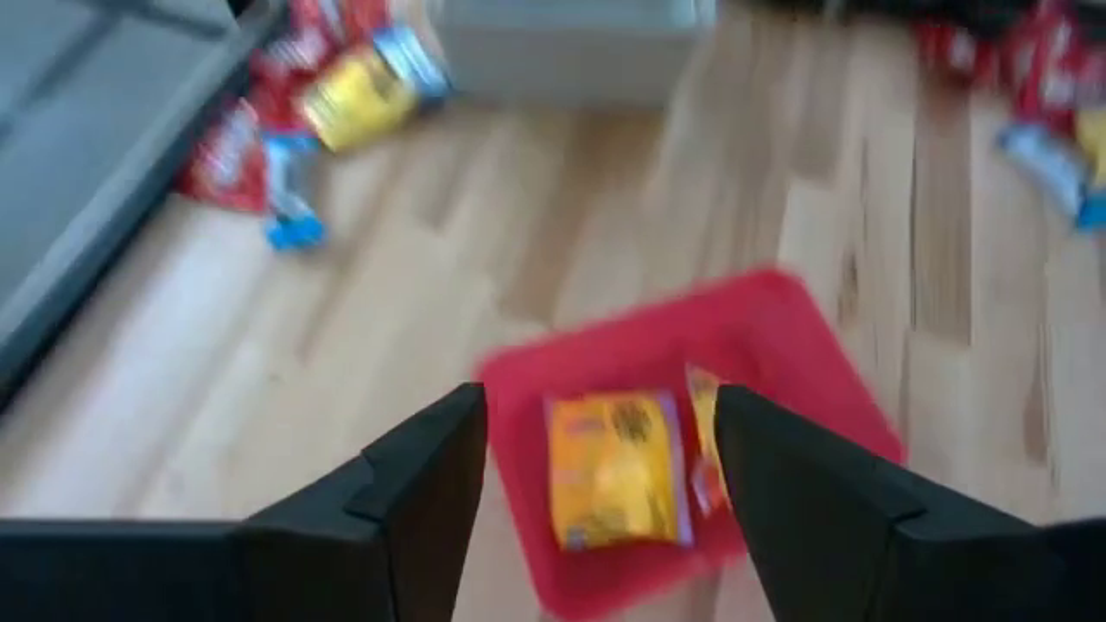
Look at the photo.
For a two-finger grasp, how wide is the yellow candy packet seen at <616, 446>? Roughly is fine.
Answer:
In reality, the yellow candy packet seen at <616, 446> is 7 cm wide.
